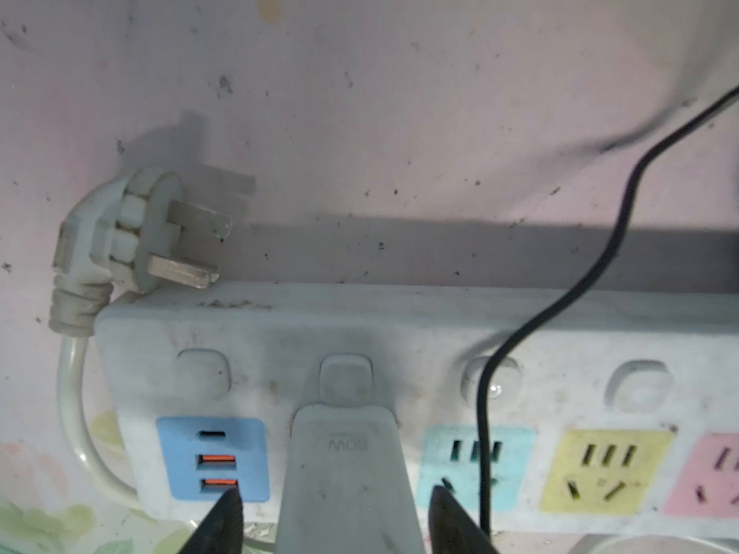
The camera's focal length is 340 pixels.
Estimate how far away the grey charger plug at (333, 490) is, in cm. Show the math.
Physical size ≈ 3.0 cm
Edge pixels: (282, 491), (410, 490)
Apparent size = √((410 − 282)² + (491 − 490)²) = 128 px
Depth = focal length × physical size ÷ apparent size = 340 × 3.0 ÷ 128 = 8.0 cm
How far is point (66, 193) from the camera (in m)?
0.11
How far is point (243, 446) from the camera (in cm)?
10.8
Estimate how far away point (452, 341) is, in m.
0.09
